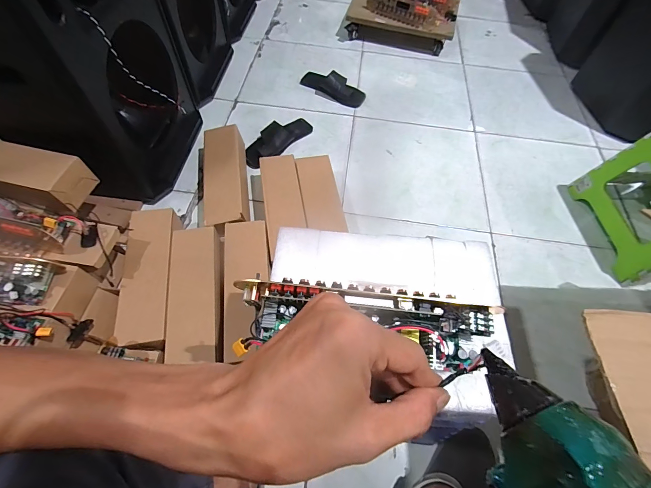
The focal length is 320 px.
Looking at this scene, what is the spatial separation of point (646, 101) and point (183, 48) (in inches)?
51.84

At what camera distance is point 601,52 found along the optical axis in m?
1.045

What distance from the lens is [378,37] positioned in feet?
4.069

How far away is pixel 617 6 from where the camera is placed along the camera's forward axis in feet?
3.357

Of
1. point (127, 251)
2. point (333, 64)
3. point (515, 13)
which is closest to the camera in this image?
point (127, 251)

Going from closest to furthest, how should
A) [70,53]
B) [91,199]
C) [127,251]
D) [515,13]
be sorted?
[70,53] → [127,251] → [91,199] → [515,13]

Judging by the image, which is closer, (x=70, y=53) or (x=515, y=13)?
(x=70, y=53)

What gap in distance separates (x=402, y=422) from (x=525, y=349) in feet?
2.165

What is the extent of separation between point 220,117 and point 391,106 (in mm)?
553

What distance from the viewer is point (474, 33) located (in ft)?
4.311

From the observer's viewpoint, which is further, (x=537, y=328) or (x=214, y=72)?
(x=214, y=72)

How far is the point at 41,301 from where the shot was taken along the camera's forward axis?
1.757 feet

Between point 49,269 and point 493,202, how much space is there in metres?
1.004

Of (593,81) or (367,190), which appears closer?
(367,190)

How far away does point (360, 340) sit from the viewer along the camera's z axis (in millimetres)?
136

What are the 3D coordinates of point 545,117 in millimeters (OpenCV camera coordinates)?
(734, -423, 1057)

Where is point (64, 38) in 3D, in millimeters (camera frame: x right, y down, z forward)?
(-417, -329, 507)

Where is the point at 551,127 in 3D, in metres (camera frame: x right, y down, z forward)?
(0.736, -0.379, 1.030)

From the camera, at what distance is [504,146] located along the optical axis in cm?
98.7

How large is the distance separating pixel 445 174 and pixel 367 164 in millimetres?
230

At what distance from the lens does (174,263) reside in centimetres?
66.2

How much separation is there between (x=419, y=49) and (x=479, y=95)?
0.317m

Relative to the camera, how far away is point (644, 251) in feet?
2.353
